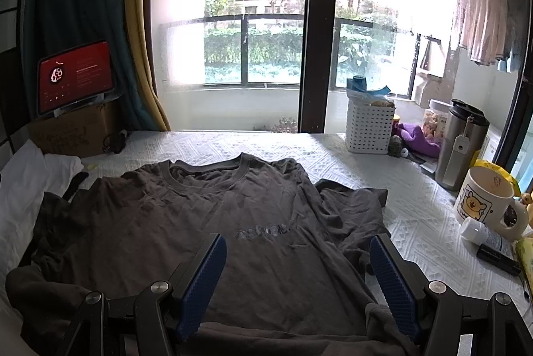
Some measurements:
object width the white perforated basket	4.0 in
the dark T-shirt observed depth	8.6 in
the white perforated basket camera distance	20.1 in
